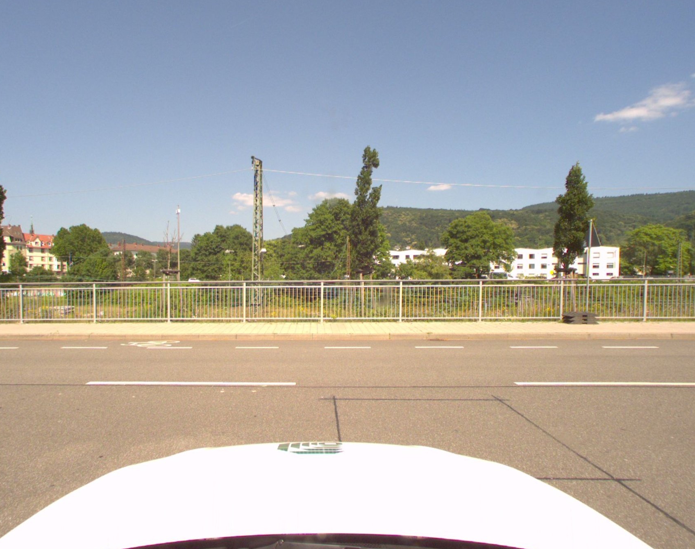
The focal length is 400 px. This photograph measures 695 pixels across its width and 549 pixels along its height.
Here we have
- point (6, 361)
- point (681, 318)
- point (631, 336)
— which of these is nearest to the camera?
point (6, 361)

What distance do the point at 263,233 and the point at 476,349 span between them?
21.3m

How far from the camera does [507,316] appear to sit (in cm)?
1348

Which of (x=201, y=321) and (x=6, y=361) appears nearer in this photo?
(x=6, y=361)

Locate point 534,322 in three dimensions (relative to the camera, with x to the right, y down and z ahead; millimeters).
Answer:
(5166, 1350, 11834)

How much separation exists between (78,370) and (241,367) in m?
2.50

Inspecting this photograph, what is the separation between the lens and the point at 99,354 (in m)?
7.17

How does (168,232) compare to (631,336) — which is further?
(168,232)

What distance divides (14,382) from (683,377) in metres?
9.29

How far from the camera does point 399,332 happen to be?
10.5m

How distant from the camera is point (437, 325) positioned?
11294 mm

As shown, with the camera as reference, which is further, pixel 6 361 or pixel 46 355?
pixel 46 355

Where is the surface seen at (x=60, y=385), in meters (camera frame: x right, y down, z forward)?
(-3.86, 1.47, 4.87)

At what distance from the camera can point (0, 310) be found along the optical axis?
13801 mm

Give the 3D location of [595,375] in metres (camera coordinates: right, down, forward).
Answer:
(3.48, 1.43, 6.05)

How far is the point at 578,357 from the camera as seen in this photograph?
7433mm

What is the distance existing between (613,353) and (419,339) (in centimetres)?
368

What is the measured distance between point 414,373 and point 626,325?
331 inches

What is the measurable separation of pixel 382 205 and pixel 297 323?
5.48 meters

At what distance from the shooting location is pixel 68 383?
16.4 feet

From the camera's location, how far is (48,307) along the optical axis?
39.7ft

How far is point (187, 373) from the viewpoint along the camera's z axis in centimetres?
564

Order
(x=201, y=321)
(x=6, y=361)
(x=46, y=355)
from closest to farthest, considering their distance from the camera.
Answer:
(x=6, y=361), (x=46, y=355), (x=201, y=321)
